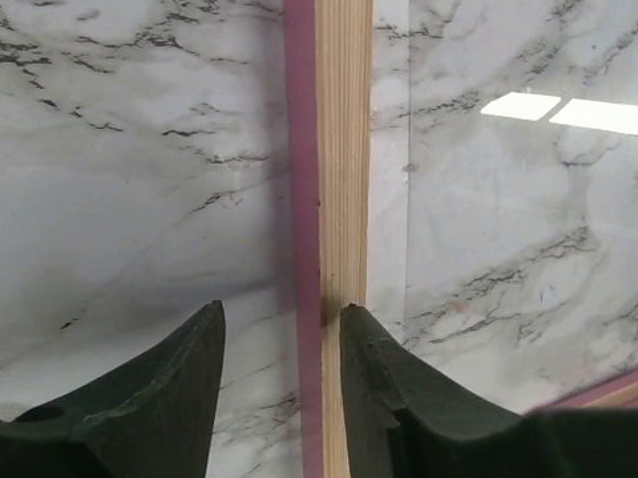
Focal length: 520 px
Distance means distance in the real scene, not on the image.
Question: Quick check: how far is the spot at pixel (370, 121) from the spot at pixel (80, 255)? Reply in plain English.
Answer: Roughly 0.091 m in a straight line.

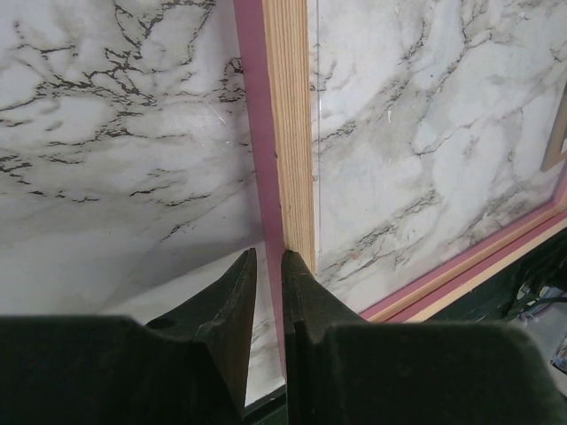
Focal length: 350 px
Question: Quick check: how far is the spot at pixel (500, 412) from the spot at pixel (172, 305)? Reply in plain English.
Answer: Roughly 0.143 m in a straight line.

